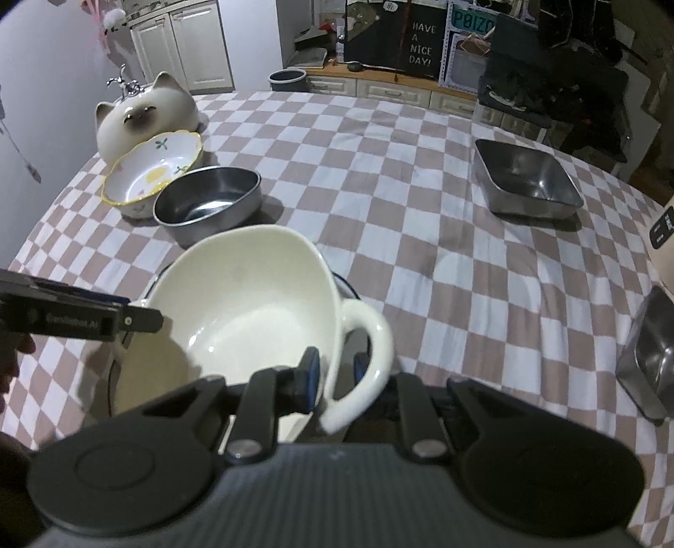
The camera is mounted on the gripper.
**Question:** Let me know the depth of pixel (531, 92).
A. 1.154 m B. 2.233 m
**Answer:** A

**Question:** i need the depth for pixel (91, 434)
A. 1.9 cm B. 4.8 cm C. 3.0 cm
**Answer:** B

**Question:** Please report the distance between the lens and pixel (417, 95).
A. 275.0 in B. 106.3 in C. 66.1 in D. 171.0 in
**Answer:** C

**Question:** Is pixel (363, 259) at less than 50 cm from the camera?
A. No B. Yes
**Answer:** B

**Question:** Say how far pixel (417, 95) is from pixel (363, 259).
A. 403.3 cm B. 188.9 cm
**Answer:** B

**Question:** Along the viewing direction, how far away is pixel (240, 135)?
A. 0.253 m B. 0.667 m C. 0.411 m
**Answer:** C

